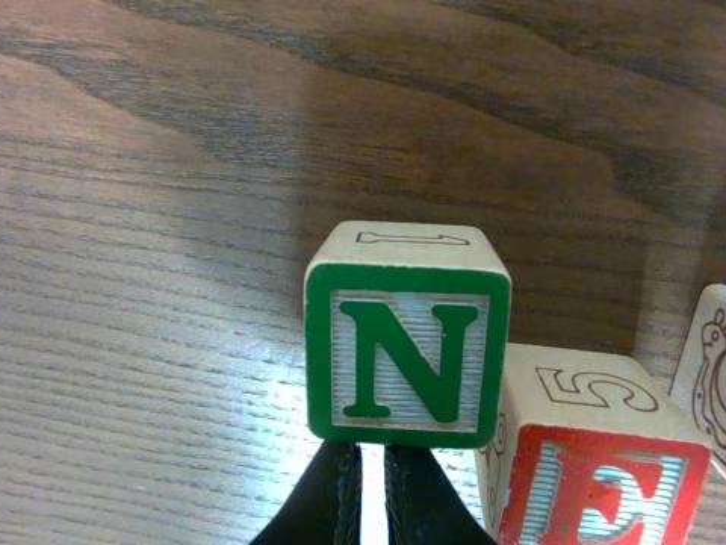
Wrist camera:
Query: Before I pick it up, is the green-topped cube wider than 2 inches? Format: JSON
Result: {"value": false}
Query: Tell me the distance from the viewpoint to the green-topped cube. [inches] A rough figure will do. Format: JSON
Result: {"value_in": 3}
